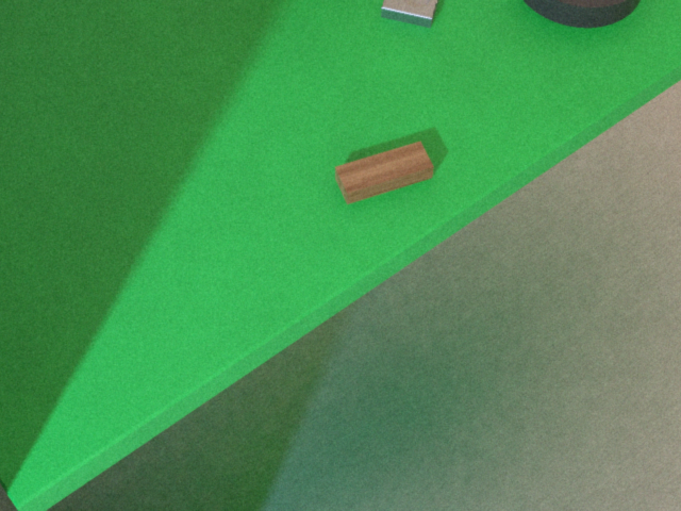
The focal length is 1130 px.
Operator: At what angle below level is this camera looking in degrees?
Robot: 59
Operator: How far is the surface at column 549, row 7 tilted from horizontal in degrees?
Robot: 90
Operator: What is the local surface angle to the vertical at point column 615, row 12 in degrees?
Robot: 0
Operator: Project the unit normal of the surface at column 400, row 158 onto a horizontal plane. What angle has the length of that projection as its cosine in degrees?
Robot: 90
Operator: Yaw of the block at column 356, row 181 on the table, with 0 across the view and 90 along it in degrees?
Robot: 21
